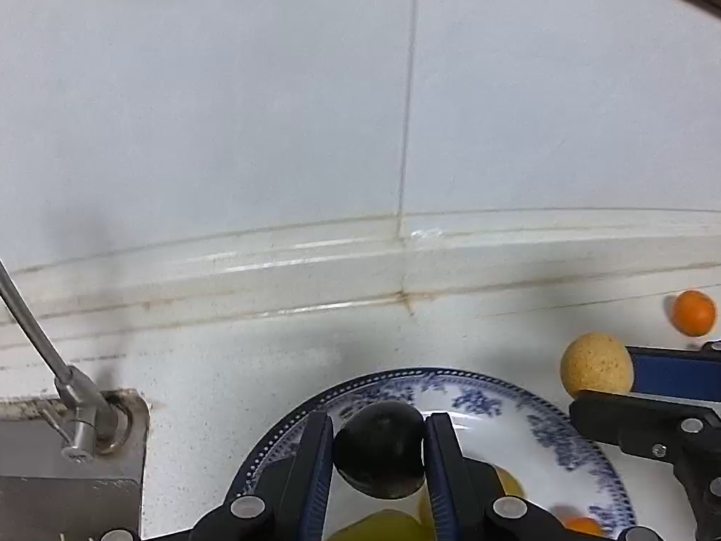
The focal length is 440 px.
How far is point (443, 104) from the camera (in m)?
0.24
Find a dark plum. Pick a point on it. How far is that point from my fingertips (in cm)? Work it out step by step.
Where the fingertips would meet: pixel (377, 427), depth ≈ 13.1 cm
Dark plum: pixel (380, 449), depth ≈ 11.6 cm
Ahead = object depth - fingertip depth = 11.6 - 13.1 = -1.5 cm
Right of the fingertips ≈ 0.1 cm
Down from the fingertips ≈ 0.2 cm
Straight-line distance = √(ahead² + right² + down²) = √((-1.5)² + 0.1² + 0.2²) = 1.5 cm
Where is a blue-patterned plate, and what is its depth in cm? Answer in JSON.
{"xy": [533, 406], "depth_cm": 24.8}
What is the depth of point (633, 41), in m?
0.22
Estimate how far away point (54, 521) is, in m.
0.20
